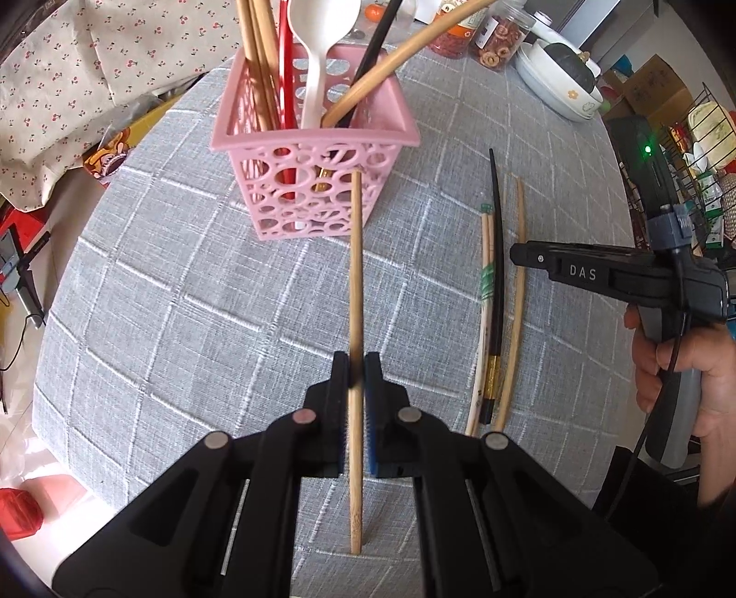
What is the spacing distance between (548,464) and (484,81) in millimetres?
452

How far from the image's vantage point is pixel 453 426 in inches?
6.90

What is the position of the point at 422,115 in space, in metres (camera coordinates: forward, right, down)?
(0.232, 0.065, -0.169)

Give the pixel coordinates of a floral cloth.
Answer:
[69,77]

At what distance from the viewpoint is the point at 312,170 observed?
11.1cm

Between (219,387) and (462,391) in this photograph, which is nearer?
(219,387)

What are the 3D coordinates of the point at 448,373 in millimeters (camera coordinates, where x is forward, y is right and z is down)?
(182, 64, 58)

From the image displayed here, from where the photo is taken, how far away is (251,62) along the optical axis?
9.5 cm

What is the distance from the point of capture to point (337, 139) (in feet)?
0.297

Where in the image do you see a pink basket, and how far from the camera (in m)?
(318,183), 0.127 m

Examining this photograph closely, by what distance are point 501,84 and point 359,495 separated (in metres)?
0.475

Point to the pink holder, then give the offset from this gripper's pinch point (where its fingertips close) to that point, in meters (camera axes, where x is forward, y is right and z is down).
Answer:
(318, 161), offset (-0.026, -0.015, -0.086)

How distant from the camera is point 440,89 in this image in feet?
0.813

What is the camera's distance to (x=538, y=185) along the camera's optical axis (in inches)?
9.62

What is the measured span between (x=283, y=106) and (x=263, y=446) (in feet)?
0.465

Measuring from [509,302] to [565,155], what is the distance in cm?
26.1

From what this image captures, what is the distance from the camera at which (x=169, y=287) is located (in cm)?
15.8

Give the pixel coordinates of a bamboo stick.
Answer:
[355,257]

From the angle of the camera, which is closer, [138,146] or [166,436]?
[166,436]

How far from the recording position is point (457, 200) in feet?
0.700

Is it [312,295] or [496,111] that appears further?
[496,111]
